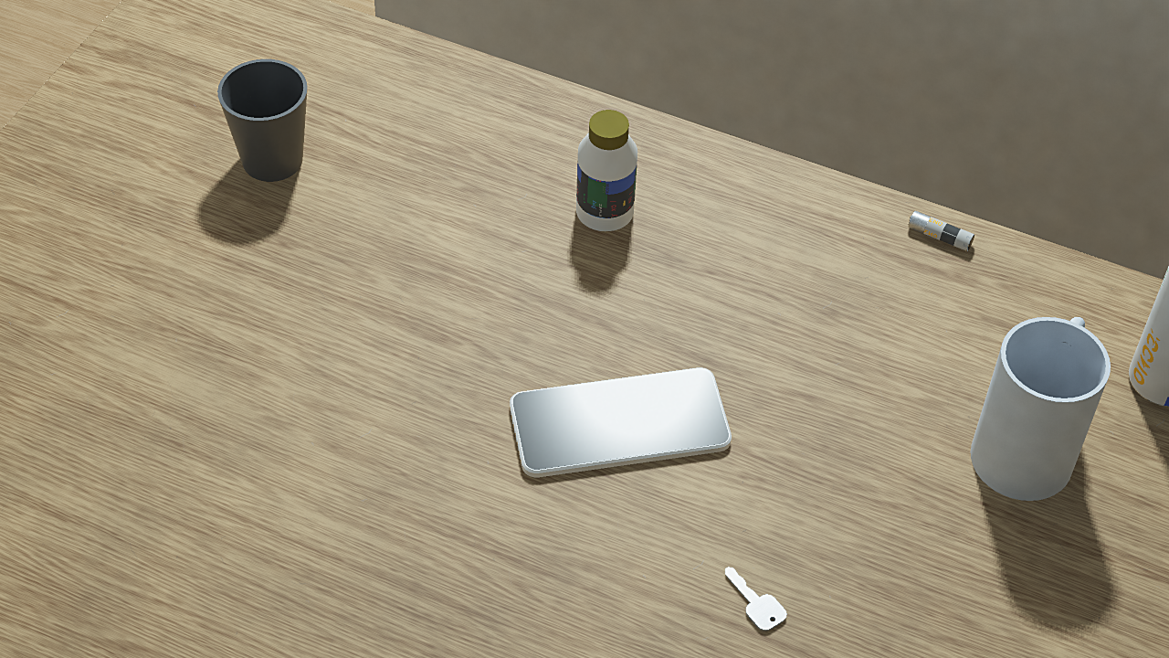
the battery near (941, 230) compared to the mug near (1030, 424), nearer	The mug
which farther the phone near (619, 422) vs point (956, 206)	Point (956, 206)
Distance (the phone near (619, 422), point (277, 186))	36 cm
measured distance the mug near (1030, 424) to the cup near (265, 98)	65 cm
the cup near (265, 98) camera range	152 cm
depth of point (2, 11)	302 cm
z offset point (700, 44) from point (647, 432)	64 cm
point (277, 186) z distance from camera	152 cm
